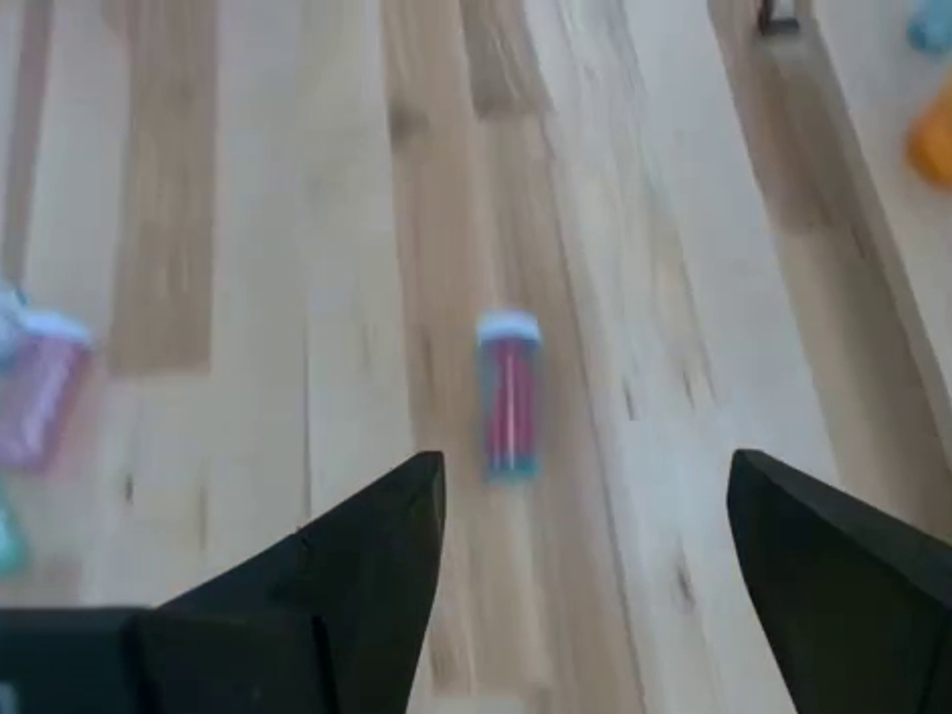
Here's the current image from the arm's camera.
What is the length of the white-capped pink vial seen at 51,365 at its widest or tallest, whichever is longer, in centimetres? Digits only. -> 6.6
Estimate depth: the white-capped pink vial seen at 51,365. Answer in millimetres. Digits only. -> 279
